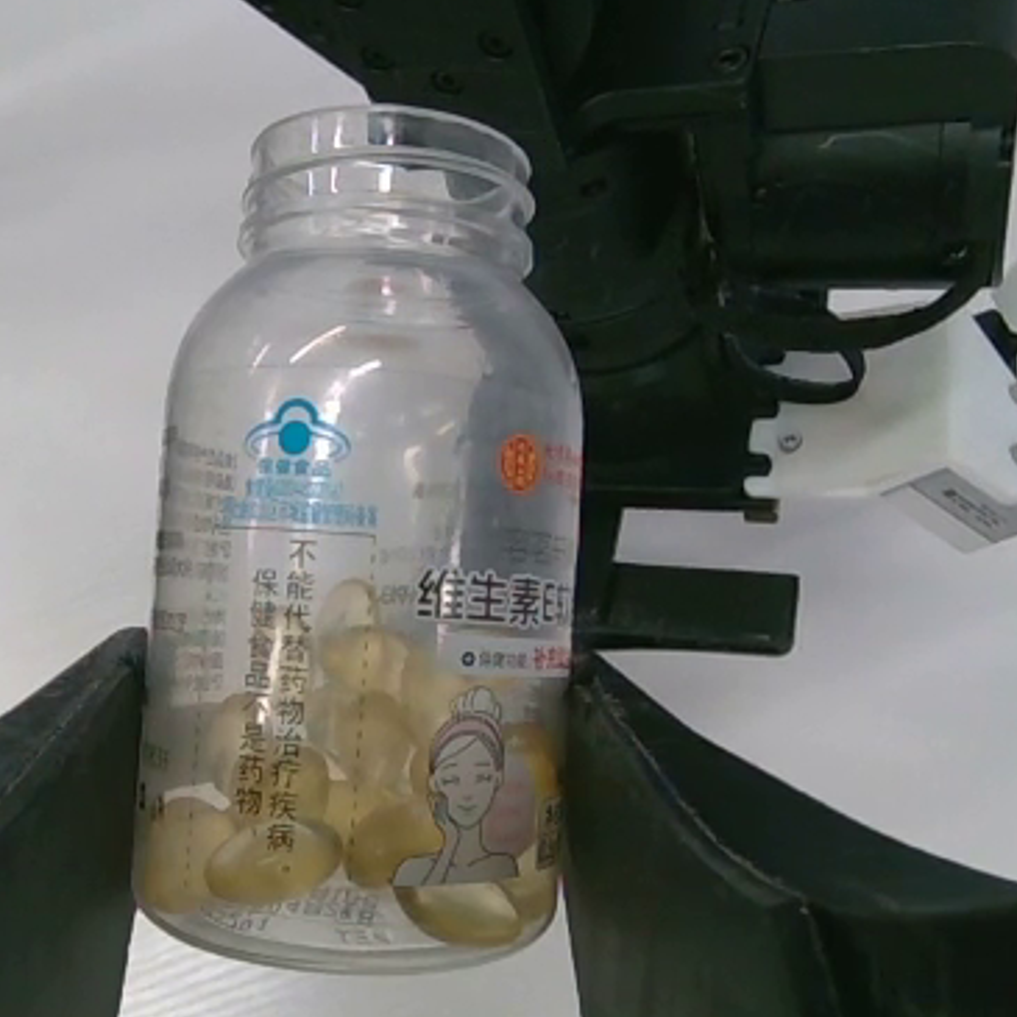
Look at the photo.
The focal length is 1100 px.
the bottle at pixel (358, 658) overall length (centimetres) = 9
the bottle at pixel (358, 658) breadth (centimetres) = 5
